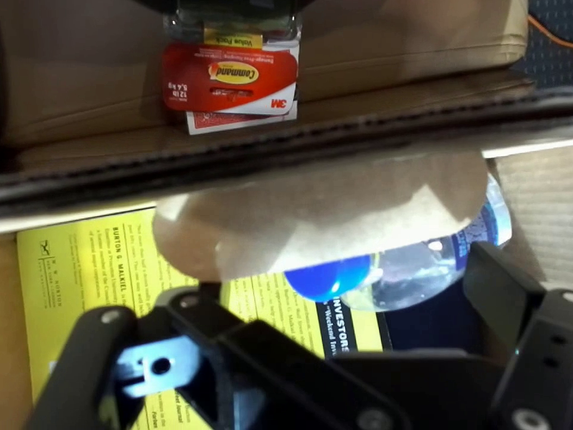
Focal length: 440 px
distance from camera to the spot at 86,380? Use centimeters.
Approximately 8.5 centimeters.
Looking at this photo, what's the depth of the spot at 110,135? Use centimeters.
34.1 centimeters.
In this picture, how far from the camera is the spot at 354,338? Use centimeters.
Roughly 29.0 centimeters from the viewpoint.
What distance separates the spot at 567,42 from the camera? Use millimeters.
It's about 981 millimeters away.
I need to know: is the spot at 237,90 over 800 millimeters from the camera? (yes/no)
No.
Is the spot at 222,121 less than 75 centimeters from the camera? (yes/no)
Yes.
